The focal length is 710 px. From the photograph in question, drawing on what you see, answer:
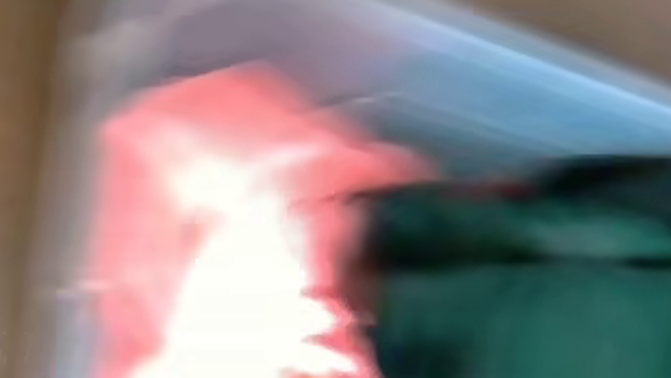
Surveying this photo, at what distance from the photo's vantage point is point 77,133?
27.6 cm

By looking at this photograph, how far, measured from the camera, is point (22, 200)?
10.30 inches

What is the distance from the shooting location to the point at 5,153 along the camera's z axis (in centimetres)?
25.9

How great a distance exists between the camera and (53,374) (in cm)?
26.3

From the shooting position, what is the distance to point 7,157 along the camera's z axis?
0.260m

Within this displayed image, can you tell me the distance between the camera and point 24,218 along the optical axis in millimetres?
262

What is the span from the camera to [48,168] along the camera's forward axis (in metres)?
0.269

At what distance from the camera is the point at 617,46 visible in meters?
0.465

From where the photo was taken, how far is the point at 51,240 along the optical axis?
0.267 m
